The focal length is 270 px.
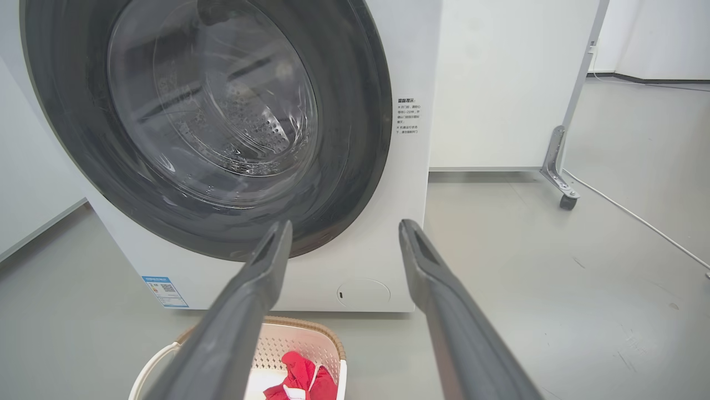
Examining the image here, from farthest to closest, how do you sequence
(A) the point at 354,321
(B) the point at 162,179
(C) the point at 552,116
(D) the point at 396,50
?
(C) the point at 552,116
(A) the point at 354,321
(B) the point at 162,179
(D) the point at 396,50

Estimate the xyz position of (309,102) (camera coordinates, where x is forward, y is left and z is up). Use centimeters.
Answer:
(38.0, 6.4, 16.6)

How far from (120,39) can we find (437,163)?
0.978 meters

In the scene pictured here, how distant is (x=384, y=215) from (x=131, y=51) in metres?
0.430

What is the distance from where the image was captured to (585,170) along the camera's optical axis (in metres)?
1.145

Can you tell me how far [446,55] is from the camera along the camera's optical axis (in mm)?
865

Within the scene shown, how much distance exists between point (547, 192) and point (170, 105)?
1211 millimetres

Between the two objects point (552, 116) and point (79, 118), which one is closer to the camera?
point (79, 118)

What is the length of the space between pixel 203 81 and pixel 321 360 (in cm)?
48.1

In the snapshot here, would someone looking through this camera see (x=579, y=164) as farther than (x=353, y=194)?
Yes

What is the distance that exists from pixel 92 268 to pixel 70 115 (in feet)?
2.393

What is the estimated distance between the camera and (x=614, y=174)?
1.104 m

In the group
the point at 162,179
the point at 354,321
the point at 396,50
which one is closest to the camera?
the point at 396,50

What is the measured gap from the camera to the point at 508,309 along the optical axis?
0.624 meters

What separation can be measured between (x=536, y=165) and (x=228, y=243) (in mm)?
1093

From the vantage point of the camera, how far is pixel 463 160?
1058 mm

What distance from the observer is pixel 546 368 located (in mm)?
507

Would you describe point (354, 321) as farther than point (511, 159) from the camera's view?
No

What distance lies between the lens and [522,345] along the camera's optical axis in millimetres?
548

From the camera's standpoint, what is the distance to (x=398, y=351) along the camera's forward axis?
1.837 feet

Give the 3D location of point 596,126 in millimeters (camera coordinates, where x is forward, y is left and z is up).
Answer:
(1580, -1442, 569)

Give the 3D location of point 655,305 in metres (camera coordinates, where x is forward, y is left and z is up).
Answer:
(0.591, -0.692, -0.193)

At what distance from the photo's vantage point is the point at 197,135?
0.445 meters
